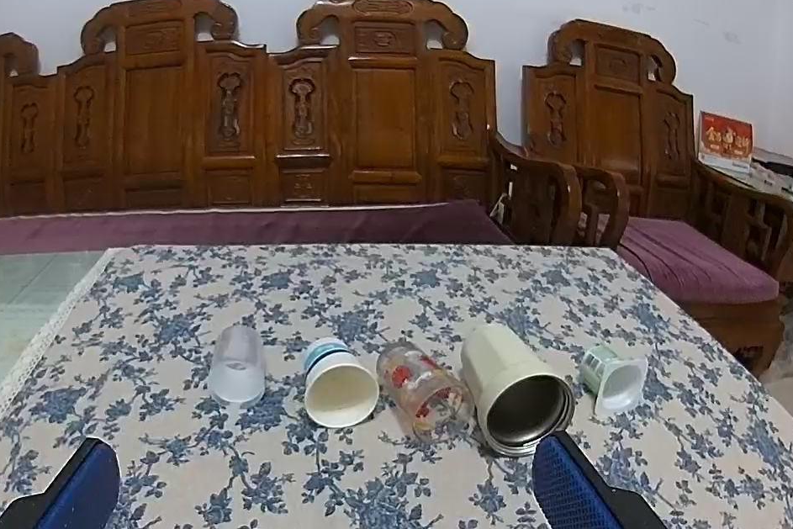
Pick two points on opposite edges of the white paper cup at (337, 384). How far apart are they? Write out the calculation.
Real size ≈ 7.1 cm
Edges: (304, 384), (377, 384)
Size in the image = 377 - 304 = 73 px
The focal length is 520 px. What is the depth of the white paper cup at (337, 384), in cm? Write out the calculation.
Depth = focal length × real size / size in the image = 520 × 7.1 / 73 = 50.6 cm
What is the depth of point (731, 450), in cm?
42.5
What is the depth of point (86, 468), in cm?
9.7
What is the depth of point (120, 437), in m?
0.471
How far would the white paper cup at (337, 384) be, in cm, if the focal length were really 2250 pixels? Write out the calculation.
Depth = focal length × real size / size in the image = 2250 × 7.1 / 73 = 218.8 cm
